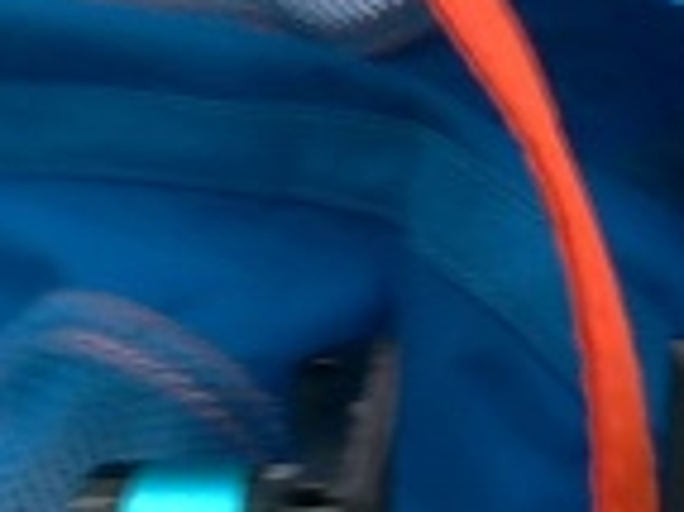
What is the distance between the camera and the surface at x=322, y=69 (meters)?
0.138 m
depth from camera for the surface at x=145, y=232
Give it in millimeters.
141 mm
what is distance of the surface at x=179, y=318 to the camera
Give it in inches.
5.2 in
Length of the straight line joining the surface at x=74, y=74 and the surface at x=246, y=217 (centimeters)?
3.1 cm
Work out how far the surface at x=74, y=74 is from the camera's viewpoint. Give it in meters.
0.147 m
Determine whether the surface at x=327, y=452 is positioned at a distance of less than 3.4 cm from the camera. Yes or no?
no
